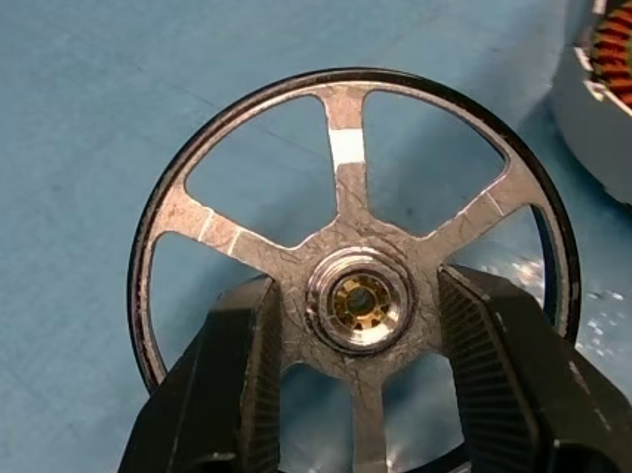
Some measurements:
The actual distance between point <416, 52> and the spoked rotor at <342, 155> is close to 0.118 m.
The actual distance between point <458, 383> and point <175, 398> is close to 0.042 m.
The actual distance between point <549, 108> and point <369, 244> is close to 0.117 m.
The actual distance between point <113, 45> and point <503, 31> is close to 0.144 m.
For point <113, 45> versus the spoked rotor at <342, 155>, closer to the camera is the spoked rotor at <342, 155>.
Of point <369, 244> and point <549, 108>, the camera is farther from point <549, 108>.
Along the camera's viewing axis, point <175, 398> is 0.069 m out.
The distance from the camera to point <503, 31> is 0.210 m.
